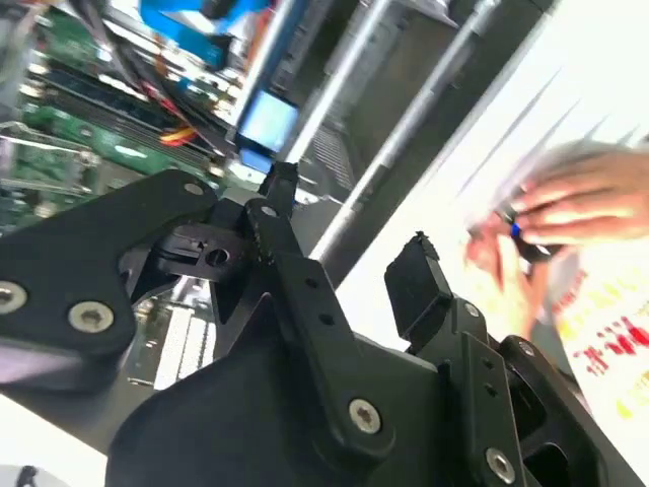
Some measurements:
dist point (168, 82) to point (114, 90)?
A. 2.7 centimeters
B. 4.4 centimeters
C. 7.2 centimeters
C
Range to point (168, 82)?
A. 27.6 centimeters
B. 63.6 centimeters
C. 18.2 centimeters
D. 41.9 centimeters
A
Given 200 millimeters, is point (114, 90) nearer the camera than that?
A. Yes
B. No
B
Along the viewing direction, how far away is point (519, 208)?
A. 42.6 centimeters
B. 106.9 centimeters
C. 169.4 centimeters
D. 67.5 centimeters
A
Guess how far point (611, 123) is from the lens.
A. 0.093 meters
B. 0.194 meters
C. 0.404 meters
C
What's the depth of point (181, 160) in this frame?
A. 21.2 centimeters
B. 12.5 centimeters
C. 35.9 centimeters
C
